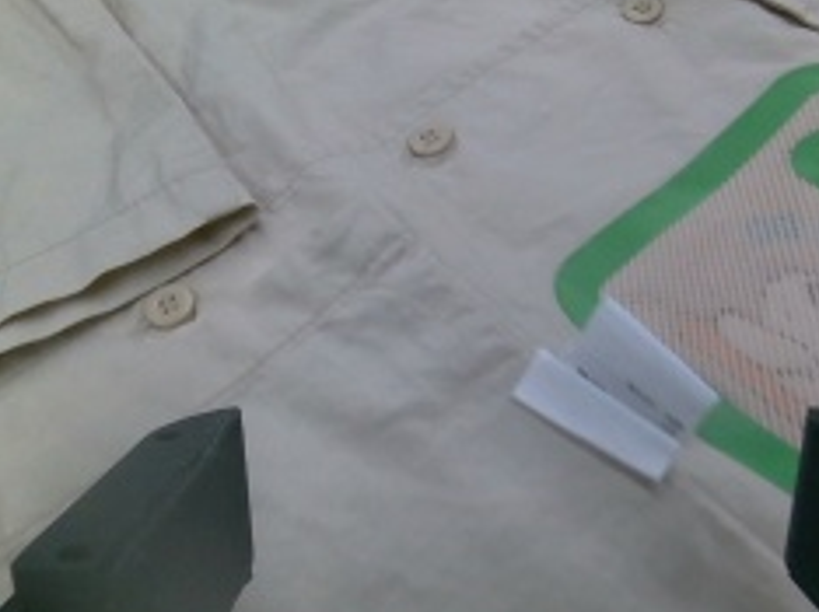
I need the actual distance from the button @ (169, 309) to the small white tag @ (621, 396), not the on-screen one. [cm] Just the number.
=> 9.5
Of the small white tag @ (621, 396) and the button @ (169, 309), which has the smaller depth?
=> small white tag
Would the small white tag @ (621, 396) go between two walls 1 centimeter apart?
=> nope
